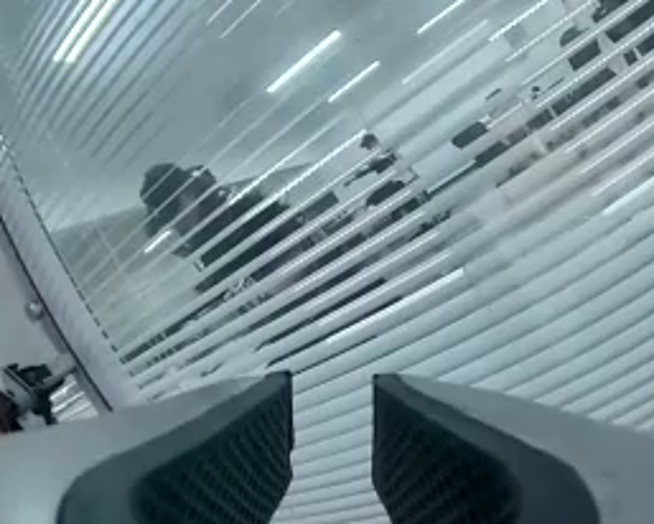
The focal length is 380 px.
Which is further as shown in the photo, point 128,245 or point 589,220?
point 128,245

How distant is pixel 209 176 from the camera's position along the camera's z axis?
0.35 m

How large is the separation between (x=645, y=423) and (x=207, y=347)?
17.50 inches

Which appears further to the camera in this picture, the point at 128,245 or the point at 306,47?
the point at 128,245

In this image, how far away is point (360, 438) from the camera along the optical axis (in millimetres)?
395

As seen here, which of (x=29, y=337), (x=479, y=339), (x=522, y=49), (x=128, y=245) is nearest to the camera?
(x=522, y=49)

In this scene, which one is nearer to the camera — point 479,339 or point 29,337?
point 479,339

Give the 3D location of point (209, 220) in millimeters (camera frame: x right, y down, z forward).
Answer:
(-116, -39, 372)

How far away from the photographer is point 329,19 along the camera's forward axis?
270 millimetres

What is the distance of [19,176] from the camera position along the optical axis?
17.82 inches

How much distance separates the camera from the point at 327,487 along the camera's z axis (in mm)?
435

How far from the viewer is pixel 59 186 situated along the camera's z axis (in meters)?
0.43

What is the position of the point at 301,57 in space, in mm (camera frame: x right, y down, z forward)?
(-22, -169, 288)

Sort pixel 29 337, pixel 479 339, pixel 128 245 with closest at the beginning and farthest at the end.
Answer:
pixel 479 339 → pixel 128 245 → pixel 29 337

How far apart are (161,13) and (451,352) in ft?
1.39

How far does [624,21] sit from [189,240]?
43.2 cm

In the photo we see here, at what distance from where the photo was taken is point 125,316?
0.46m

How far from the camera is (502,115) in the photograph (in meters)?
0.26

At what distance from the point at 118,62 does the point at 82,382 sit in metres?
0.46

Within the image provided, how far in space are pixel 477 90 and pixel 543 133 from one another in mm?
59

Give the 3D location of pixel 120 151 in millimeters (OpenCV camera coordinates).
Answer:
(-228, -114, 380)

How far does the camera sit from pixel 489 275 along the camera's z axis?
11.84 inches

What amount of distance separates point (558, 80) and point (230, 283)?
0.34 metres
